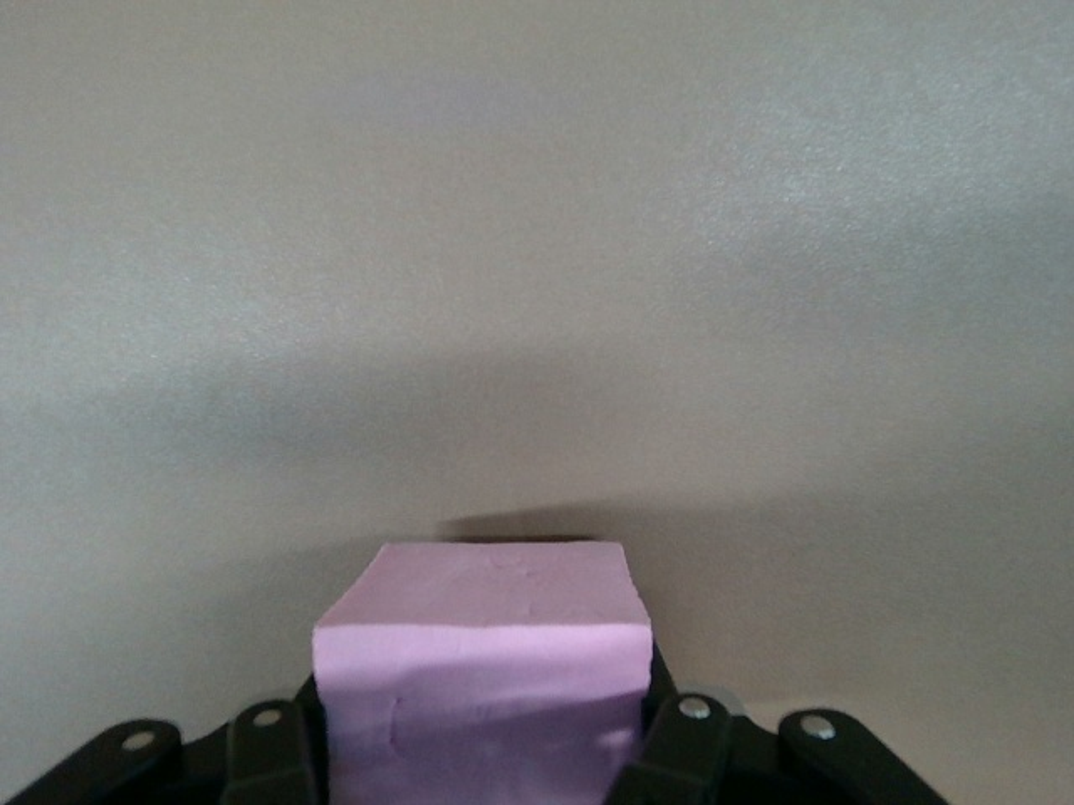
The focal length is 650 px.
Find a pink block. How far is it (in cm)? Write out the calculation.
Location: (482, 669)
Opposite edges: (316, 673), (648, 673)
Size in the image = 648 − 316 = 332 px
Actual size ≈ 6.0 cm
Depth = focal length × actual size / size in the image = 650 × 6.0 / 332 = 11.7 cm
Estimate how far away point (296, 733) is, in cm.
10.6
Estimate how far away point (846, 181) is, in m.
0.166
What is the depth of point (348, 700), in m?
0.116
